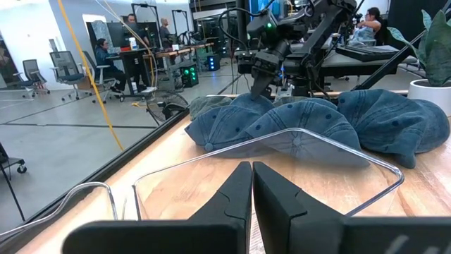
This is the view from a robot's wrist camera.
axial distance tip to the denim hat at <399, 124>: 0.276 metres.
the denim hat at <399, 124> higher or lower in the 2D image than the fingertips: Higher.
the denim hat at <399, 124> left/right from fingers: Right by 0.288 metres.
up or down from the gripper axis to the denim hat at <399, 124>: Down.
